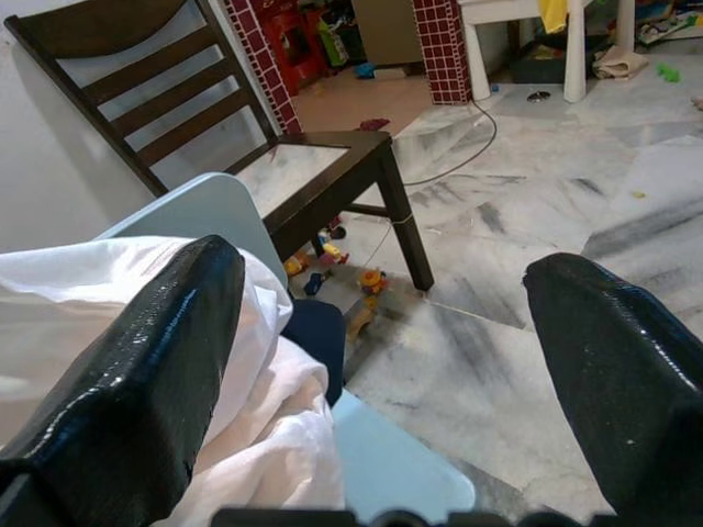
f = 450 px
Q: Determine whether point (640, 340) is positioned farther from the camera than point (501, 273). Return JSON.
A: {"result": false}
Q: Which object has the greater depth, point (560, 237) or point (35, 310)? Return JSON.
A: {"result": "point (560, 237)"}
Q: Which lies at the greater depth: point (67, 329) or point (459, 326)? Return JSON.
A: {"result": "point (459, 326)"}
